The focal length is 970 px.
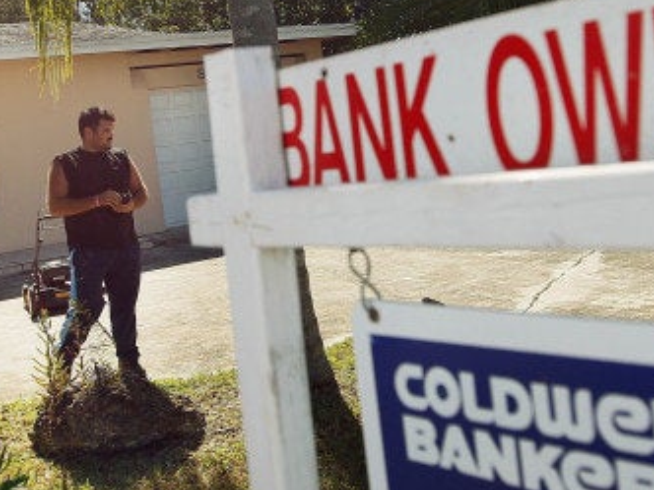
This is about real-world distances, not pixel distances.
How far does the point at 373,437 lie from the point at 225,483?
10.1ft

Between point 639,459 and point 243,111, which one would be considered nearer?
point 639,459

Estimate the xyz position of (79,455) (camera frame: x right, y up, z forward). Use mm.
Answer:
(-1242, -1059, 4952)

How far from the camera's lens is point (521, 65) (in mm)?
1238

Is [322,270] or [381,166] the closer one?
[381,166]

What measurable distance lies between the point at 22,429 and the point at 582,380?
16.4ft

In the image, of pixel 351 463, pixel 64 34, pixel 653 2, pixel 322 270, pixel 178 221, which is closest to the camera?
pixel 653 2

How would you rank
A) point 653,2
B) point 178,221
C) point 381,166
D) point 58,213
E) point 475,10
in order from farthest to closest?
point 178,221 → point 58,213 → point 475,10 → point 381,166 → point 653,2

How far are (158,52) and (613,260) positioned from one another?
8744 mm

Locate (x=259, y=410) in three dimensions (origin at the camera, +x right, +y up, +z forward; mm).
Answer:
(-113, -277, 1637)

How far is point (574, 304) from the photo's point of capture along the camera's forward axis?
7273 mm

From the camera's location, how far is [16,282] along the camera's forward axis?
38.5ft

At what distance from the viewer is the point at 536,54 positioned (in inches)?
48.1

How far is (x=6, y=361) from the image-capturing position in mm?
7668

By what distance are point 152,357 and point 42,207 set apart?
22.5 feet

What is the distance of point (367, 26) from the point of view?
3.95m

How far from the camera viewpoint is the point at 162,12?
3143cm

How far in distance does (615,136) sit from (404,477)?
60 centimetres

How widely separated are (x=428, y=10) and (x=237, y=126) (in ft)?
7.69

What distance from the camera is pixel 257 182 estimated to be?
1.58 metres

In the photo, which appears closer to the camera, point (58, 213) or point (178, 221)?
point (58, 213)

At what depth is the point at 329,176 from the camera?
4.93 ft

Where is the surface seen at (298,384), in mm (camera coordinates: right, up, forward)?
(-47, -231, 1616)
